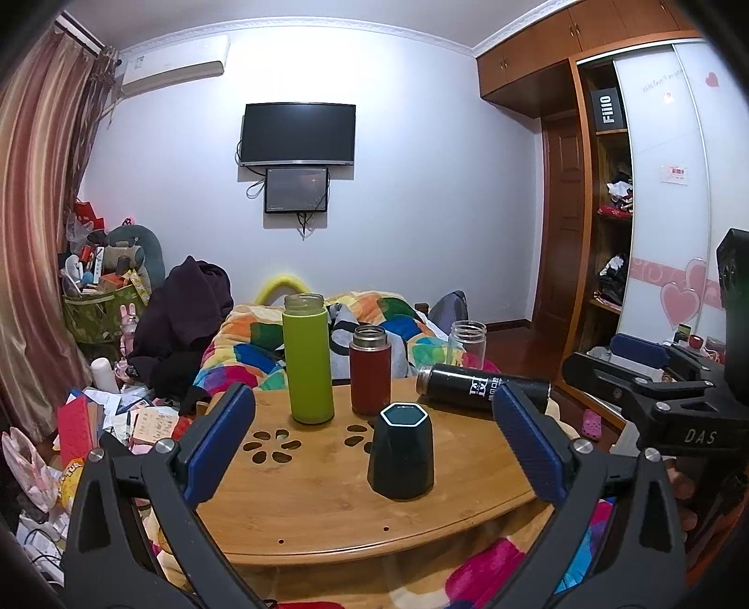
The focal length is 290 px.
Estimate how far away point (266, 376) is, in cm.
72.8
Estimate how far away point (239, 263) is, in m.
1.745
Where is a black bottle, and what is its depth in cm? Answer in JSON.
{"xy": [482, 390], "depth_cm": 38.9}
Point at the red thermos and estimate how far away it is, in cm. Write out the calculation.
Position in the image: (370, 376)
Edge pixels: (350, 371), (391, 371)
Apparent size = 391 - 350 = 41 px
True size ~ 5.9 cm
Depth = focal length * true size / apparent size = 290 * 5.9 / 41 = 41.7 cm
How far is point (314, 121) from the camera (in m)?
1.561
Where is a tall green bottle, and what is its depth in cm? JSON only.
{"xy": [307, 357], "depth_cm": 36.7}
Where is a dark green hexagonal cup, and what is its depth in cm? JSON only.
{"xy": [401, 452], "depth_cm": 24.4}
